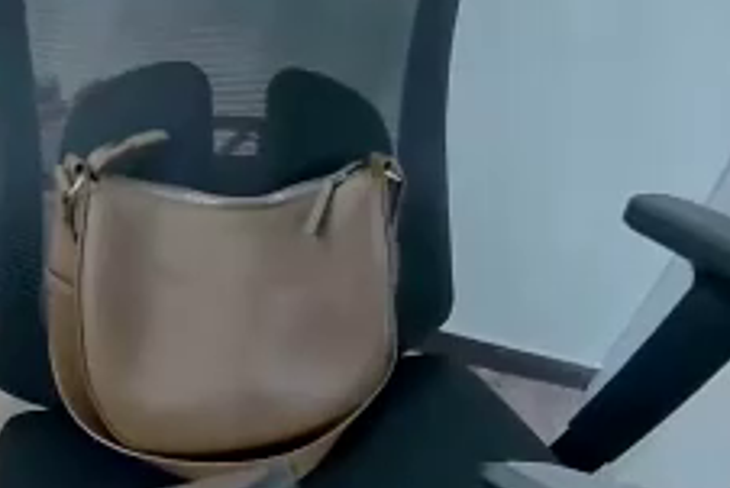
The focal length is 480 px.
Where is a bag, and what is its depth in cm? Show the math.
Location: (218, 331)
Endpoints: (48, 300), (393, 313)
Apparent span = sqrt((393 - 48)^2 + (313 - 300)^2) = 345 px
Actual span: about 27.9 cm
Distance = focal length * actual span / apparent span = 480 * 27.9 / 345 = 38.8 cm
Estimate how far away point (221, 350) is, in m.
0.362
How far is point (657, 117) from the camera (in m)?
0.752
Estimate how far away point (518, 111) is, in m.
0.777
